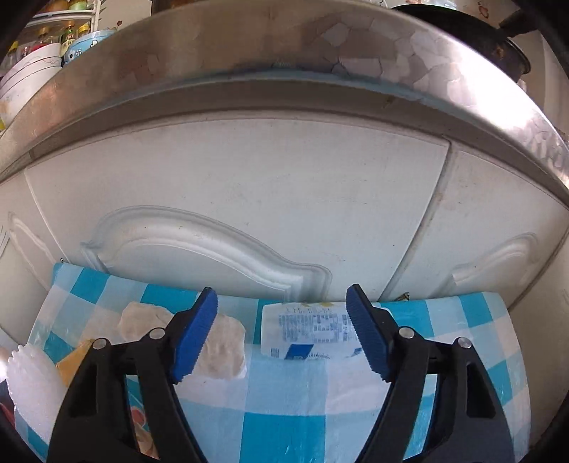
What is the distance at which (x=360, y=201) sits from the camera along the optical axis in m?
0.128

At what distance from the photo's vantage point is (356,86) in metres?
0.068

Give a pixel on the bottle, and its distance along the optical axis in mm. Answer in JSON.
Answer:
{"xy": [308, 329], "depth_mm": 127}

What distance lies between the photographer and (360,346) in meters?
0.125

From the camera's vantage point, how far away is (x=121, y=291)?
17.3 cm

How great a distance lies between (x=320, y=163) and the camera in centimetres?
11.4

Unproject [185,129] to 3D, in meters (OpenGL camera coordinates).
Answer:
(-0.052, 0.056, -0.102)

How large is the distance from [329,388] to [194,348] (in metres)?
0.110

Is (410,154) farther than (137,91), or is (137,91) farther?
(410,154)

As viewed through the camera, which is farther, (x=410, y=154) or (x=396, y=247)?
(x=396, y=247)

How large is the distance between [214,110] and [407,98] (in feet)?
0.298

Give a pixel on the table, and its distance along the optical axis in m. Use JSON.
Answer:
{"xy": [284, 410], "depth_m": 0.114}

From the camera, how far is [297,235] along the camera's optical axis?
14.8 centimetres

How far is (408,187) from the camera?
11.8 cm

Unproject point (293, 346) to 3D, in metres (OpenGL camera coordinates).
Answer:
(0.008, -0.071, -0.123)

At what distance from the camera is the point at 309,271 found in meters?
0.172

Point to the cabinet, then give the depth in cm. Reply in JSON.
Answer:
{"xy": [248, 185], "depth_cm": 12.5}

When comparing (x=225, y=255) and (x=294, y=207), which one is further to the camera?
(x=225, y=255)

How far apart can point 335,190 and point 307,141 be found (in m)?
0.034

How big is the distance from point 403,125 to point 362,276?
12.5 cm
